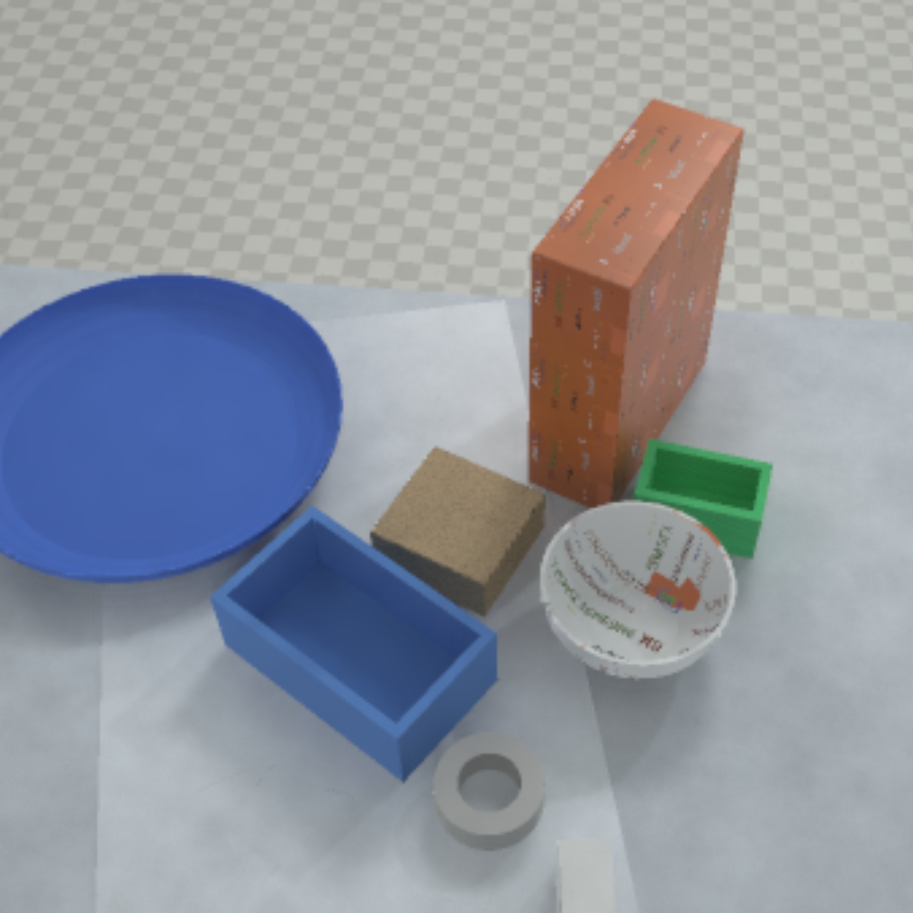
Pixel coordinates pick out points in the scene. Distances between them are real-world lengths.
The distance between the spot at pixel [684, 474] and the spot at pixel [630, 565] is 0.070 m.
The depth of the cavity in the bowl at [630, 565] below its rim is 0.043 m.
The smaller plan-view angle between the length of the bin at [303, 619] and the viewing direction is 47 deg.
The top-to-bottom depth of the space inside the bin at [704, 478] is 0.031 m.
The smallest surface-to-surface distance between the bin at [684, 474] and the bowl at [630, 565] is 0.013 m.
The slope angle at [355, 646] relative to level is 0 deg.
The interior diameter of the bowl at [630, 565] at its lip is 0.099 m.
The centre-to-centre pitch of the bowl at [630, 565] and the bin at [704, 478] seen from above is 0.087 m.
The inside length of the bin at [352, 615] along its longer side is 0.119 m.
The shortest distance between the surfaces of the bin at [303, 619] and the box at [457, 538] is 0.014 m.
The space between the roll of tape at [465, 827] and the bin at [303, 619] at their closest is 0.012 m.
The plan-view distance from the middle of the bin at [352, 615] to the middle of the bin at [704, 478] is 0.216 m.
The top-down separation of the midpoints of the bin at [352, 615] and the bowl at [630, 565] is 0.151 m.
